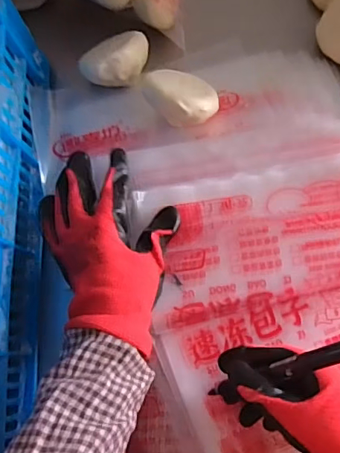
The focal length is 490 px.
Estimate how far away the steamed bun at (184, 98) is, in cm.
49.7
